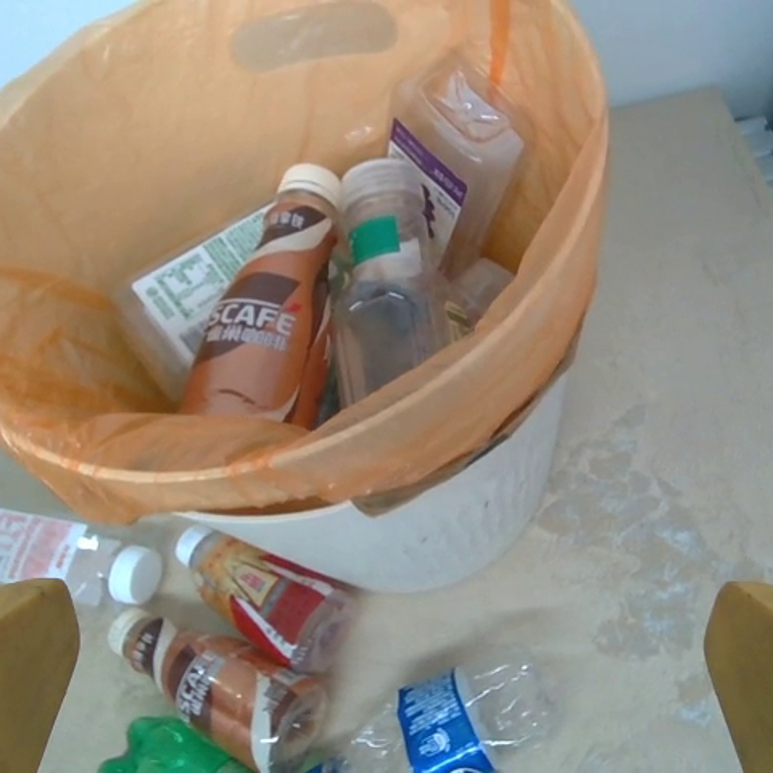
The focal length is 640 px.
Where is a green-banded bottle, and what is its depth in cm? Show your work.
Location: (382, 290)
Opposite edges: (344, 285), (438, 271)
Size in the image = sqrt((438 - 344)**2 + (285 - 271)**2) = 95 px
Physical size ~ 4.4 cm
Depth = focal length * physical size / size in the image = 640 * 4.4 / 95 = 29.6 cm
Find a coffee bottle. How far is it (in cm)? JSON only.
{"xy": [261, 314], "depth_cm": 26.6}
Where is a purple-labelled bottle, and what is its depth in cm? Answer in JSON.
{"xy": [446, 145], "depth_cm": 29.2}
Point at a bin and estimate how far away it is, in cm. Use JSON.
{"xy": [471, 500], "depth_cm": 27.3}
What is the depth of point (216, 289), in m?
0.32
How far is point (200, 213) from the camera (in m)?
0.38
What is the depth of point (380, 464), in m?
0.18
